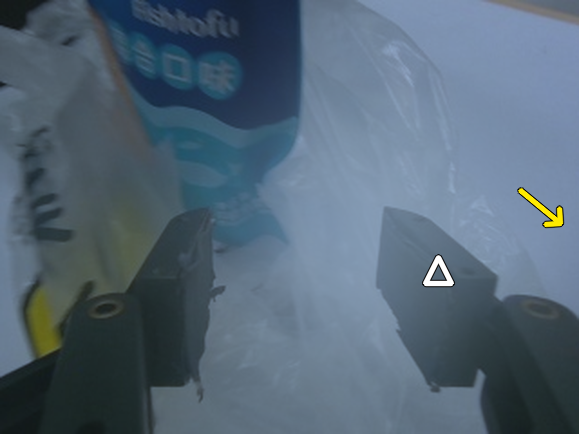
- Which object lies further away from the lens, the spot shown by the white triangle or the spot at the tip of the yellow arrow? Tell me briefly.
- the spot at the tip of the yellow arrow
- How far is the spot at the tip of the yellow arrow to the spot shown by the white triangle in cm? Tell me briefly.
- It's about 16.8 cm.
